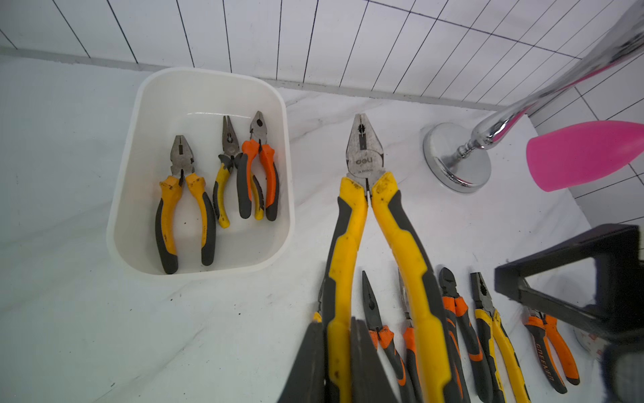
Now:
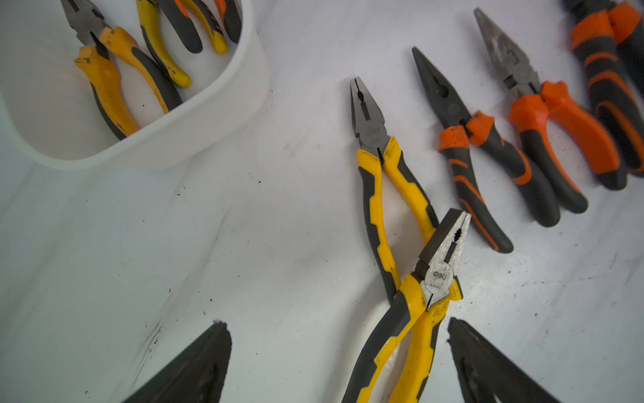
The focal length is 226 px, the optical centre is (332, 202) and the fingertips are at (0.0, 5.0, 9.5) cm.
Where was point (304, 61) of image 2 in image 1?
[303, 245]
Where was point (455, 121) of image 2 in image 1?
[373, 326]
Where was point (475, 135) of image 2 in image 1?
[382, 341]
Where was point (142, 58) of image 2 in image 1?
[206, 201]
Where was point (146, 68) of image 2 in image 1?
[206, 211]
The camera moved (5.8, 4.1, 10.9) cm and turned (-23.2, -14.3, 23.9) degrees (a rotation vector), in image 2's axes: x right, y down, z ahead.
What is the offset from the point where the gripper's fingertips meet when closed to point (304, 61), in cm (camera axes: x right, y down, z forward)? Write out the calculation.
Match in image 1: (303, 245)
Lens distortion: small, but non-square pixels can throw off triangulation
Depth by eye ≈ 19.0 cm
Right of the camera ≈ -2.4 cm
Down from the camera ≈ -11.0 cm
From the fingertips = (right, down, depth) − fingertips = (-2.4, -11.0, 19.0) − (0.0, 5.0, 9.5) = (-2.4, -16.0, 9.5) cm
Between the fingers? no
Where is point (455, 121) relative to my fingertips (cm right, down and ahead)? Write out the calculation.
Match in image 1: (373, 326)
Lens distortion: small, but non-square pixels can throw off triangulation
Depth by eye ≈ 17.3 cm
Right of the camera ≈ 9.4 cm
Down from the camera ≈ -5.8 cm
From the fingertips = (right, down, depth) − fingertips = (9.4, -5.8, 17.3) − (0.0, 5.0, 9.5) = (9.4, -10.8, 7.8) cm
Between the fingers? no
